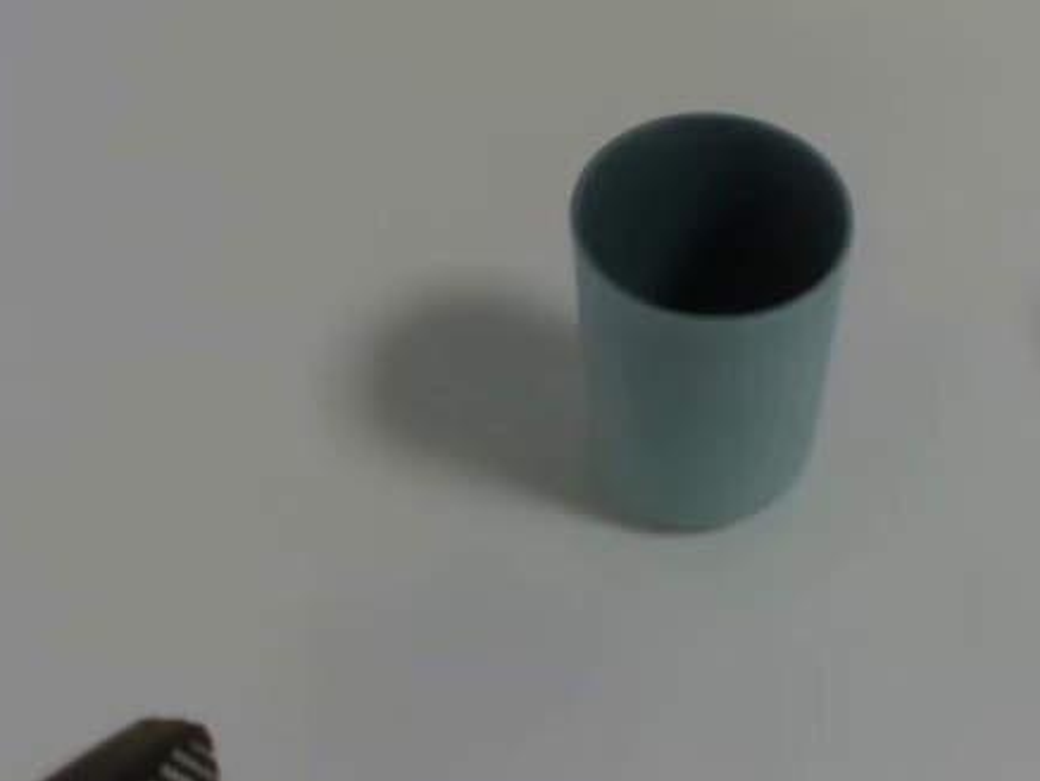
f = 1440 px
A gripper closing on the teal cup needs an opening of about 6.1 centimeters.
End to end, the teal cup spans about 10.8 centimeters.
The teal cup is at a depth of 37.8 centimeters.
